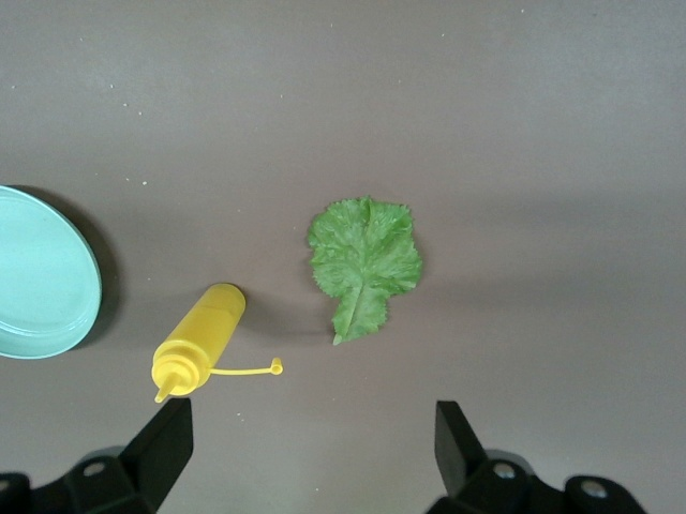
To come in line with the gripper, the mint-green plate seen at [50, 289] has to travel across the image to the right.
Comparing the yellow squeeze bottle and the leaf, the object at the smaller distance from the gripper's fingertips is the yellow squeeze bottle.
